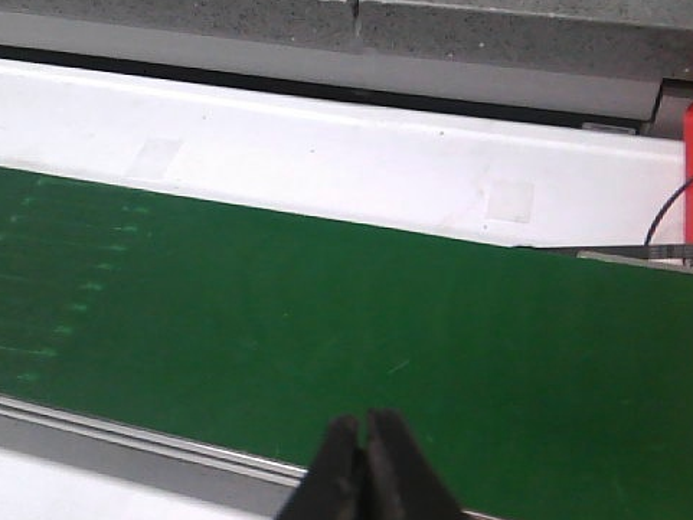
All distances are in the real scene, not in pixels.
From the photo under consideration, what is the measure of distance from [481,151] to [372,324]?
231mm

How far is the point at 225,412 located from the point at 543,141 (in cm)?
33.2

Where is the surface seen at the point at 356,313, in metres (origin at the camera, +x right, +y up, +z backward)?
(0.005, -0.027, -0.359)

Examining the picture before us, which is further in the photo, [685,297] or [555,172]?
[555,172]

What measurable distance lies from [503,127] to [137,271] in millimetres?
305

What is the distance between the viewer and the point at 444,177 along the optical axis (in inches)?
20.41

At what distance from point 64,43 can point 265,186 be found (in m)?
0.257

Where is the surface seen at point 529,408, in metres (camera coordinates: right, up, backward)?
(0.082, -0.067, -0.317)

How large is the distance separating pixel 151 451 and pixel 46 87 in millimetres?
416

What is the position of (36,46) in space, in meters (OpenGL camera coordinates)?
(-0.277, 0.191, -0.651)

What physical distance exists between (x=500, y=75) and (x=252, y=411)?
0.333 metres

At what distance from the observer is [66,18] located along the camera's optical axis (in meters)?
0.599

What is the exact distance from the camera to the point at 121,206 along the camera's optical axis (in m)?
0.424

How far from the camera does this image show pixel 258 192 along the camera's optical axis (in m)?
0.524

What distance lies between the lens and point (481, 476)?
29.8 cm

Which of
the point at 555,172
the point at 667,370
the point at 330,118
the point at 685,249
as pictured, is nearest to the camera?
the point at 667,370

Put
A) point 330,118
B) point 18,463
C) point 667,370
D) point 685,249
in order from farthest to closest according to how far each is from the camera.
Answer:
point 330,118
point 18,463
point 685,249
point 667,370

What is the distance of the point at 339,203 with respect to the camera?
510mm

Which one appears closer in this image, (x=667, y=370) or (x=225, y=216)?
(x=667, y=370)

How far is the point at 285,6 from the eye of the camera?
52.8 centimetres

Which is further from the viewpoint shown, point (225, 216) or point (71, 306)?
point (225, 216)

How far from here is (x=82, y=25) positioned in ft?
2.006

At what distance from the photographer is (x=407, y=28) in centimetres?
51.3
